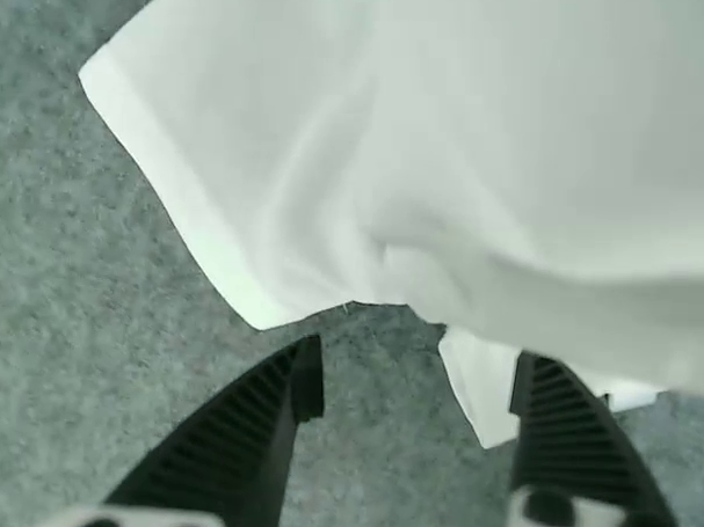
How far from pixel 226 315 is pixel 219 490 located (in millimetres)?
84

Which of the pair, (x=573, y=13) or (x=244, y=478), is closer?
(x=244, y=478)

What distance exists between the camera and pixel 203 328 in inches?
6.58

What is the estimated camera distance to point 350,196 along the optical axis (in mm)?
149

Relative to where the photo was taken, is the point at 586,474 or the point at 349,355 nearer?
the point at 586,474

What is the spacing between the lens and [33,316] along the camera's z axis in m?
0.169

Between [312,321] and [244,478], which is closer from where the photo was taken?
[244,478]

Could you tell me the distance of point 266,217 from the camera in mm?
151

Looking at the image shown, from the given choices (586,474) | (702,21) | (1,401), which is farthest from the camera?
(1,401)

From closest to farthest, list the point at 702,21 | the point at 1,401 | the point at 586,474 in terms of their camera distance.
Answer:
1. the point at 586,474
2. the point at 702,21
3. the point at 1,401

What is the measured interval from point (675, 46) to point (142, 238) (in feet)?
0.498

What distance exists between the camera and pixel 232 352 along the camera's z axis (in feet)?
0.557

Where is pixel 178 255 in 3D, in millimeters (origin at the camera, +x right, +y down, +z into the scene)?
(-53, -2, 160)

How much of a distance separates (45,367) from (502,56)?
0.555 ft

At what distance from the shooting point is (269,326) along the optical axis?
0.163m

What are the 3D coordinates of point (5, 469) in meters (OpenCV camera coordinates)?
(-0.126, 0.075, 0.191)

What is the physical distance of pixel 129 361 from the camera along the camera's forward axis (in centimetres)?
17.3

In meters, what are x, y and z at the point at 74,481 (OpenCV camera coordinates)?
(-0.099, 0.078, 0.190)

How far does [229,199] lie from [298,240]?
0.077 ft

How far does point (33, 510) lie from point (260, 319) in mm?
123

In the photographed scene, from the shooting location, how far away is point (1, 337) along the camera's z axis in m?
0.173

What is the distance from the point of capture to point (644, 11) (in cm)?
12.7

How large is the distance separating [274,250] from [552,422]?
8.8 centimetres
